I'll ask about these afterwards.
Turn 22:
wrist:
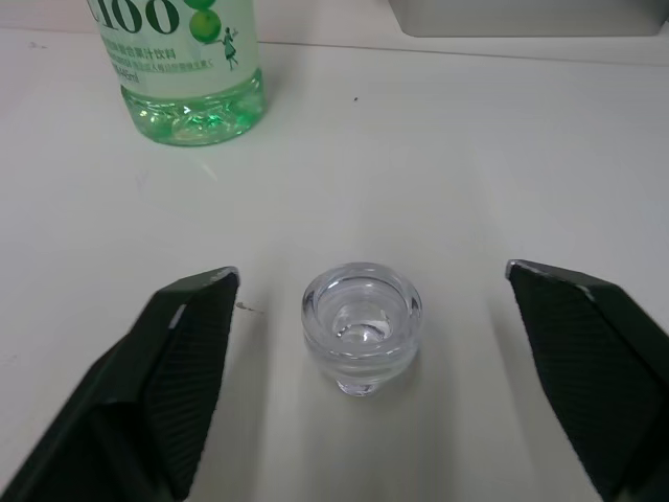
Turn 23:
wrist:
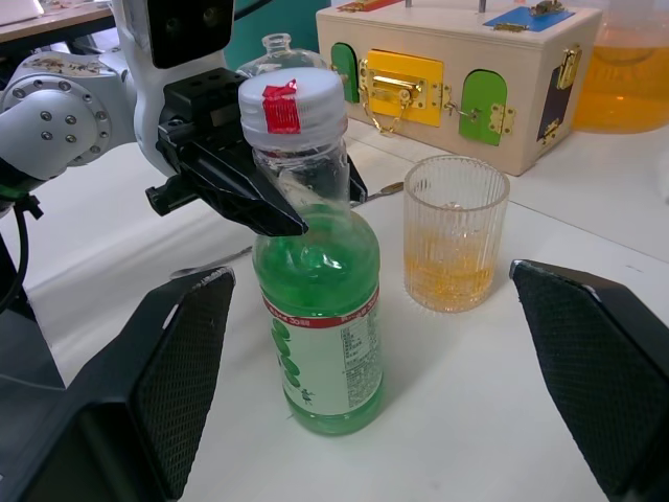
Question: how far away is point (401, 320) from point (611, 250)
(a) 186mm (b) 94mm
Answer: a

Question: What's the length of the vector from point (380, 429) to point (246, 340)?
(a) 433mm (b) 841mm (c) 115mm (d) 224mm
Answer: c

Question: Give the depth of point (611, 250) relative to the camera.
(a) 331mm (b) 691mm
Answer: a

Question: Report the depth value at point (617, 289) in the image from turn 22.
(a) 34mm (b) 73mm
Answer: b

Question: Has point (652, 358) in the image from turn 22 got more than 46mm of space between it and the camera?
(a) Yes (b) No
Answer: a

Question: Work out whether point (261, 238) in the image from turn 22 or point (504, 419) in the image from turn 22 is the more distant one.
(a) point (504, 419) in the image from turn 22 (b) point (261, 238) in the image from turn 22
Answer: b

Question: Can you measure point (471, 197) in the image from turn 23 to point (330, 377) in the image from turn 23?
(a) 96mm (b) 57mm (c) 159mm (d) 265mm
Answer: c

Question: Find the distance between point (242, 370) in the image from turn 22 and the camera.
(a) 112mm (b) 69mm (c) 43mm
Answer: a

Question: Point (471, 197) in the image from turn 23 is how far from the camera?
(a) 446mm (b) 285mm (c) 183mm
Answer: b

